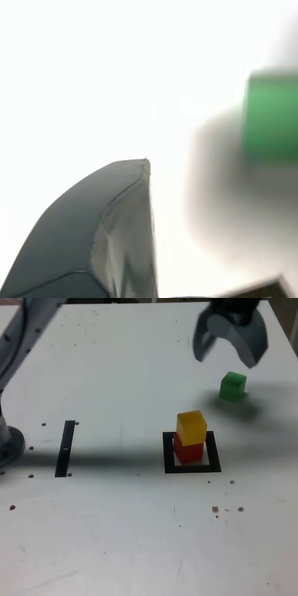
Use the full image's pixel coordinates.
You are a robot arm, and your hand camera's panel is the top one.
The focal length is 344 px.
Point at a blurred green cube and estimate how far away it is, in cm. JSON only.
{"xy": [290, 118], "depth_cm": 20.4}
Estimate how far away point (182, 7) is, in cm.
19.3
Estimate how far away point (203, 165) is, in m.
0.23
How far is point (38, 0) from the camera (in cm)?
21.2
